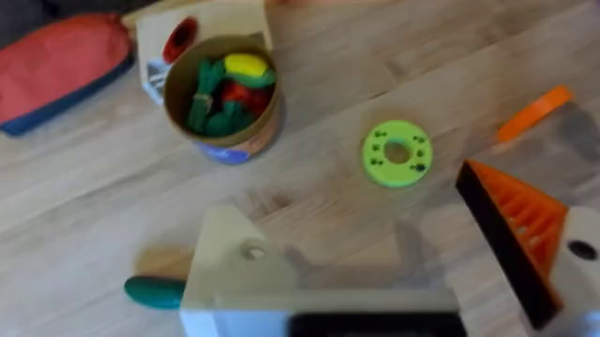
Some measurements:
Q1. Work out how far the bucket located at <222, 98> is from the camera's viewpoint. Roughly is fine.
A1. 46 cm

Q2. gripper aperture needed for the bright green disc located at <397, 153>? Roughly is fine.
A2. 9 cm

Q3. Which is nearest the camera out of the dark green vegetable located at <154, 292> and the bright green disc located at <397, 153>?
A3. the dark green vegetable

